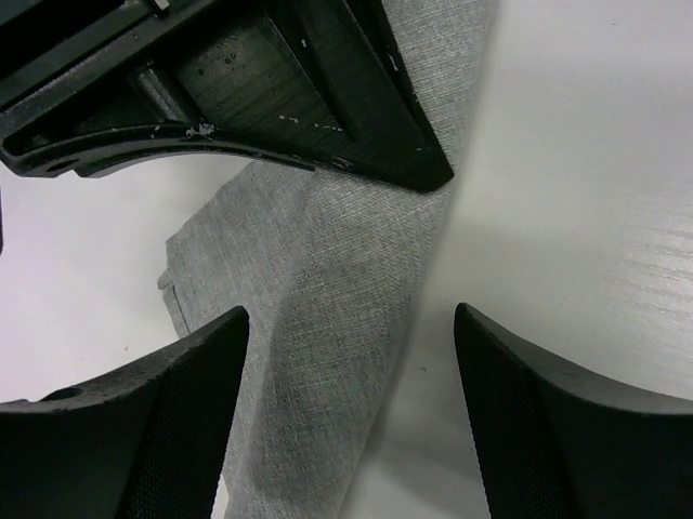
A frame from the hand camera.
<question>Hey, which is nearer the camera, the point at <242, 20> or the point at <378, 360>?</question>
<answer>The point at <242, 20>.</answer>
<question>Is the point at <249, 364> at a shallower depth than the point at <567, 384>? Yes or no?</question>
<answer>No.</answer>
<question>I'm trying to figure out if the point at <584, 495> or the point at <264, 35> is closer to the camera. Which?</question>
<answer>The point at <584, 495>.</answer>
<question>How far does the point at <198, 241> lie from the point of view of this shot (centimeters)?</question>
<answer>23.6 centimetres.</answer>
<question>How far would I have to move to get from the point at <567, 384> to the point at <264, 35> in a straight line (centimeters)?</question>
<answer>11.1 centimetres.</answer>
<question>Compute the norm of the vector from the point at <584, 495> to the point at <378, 360>. Answer in centimeters.</question>
<answer>10.1 centimetres.</answer>
